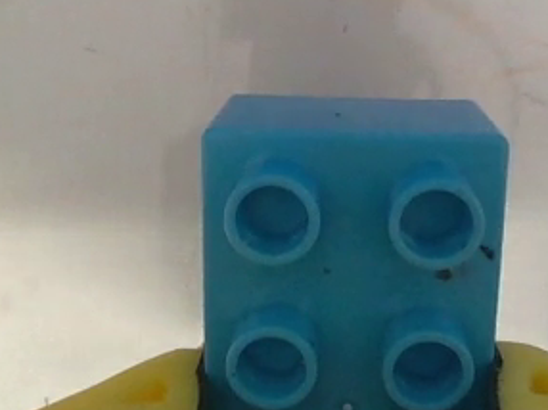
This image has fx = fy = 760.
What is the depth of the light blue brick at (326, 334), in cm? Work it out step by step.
Actual span ≈ 3.1 cm
Endpoints: (206, 334), (493, 336)
Apparent span = sqrt((493 - 206)^2 + (336 - 334)^2) = 287 px
Distance from the camera = focal length * actual span / apparent span = 760 * 3.1 / 287 = 8.2 cm
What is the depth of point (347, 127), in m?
0.080
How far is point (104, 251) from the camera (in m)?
0.131
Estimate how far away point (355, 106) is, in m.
0.091
